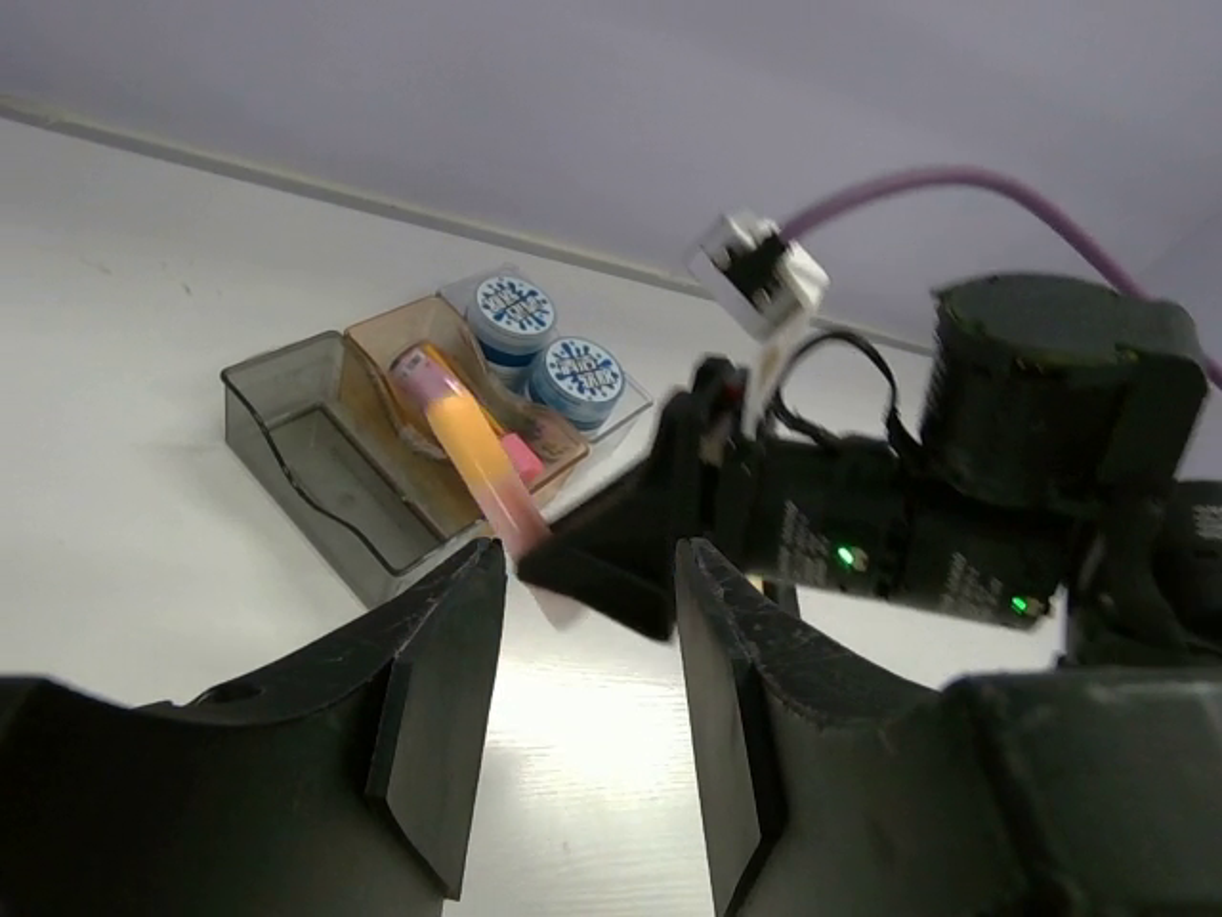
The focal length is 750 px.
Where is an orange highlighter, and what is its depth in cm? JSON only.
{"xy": [455, 419], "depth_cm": 32.0}
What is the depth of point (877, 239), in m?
0.808
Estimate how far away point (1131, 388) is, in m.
0.204
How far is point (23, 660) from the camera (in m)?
0.362
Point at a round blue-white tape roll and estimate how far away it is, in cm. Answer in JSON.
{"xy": [575, 381], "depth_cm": 52.1}
